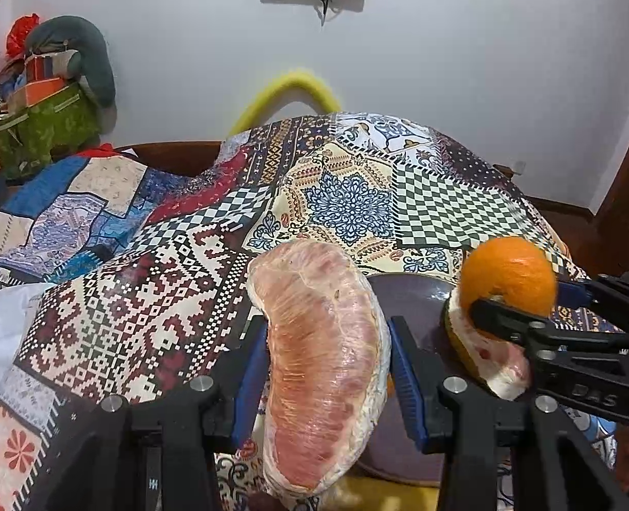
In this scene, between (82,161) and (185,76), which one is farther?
(185,76)

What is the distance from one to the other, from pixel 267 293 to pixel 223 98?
1.35m

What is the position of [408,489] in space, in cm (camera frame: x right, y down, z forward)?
(5.0, 13.3, 13.5)

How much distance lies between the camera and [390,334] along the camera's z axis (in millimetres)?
108

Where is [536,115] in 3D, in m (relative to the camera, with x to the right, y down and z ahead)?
(1.154, -0.728, 1.226)

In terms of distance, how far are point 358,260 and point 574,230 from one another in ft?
6.75

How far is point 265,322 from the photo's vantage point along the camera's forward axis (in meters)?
0.12

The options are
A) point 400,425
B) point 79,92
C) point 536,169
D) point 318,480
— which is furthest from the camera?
point 536,169

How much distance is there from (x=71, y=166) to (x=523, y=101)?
187.7cm

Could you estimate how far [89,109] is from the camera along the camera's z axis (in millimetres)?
1075

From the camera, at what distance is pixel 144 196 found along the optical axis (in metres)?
0.69

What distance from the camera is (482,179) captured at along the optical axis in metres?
0.50

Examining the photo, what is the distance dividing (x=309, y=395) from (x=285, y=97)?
1.33 metres

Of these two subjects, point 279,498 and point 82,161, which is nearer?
point 279,498

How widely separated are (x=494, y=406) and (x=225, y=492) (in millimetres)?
160

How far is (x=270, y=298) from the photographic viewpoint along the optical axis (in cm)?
12.1

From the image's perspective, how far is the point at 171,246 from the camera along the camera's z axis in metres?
0.27

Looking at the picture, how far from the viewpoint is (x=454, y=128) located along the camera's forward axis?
4.342 feet

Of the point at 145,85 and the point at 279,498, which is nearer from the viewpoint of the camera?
the point at 279,498

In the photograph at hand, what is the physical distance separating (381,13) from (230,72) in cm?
67.4

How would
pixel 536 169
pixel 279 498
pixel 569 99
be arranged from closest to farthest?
pixel 279 498, pixel 569 99, pixel 536 169

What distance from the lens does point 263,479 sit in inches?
5.98

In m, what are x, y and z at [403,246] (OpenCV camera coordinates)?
(0.100, -0.010, 0.348)
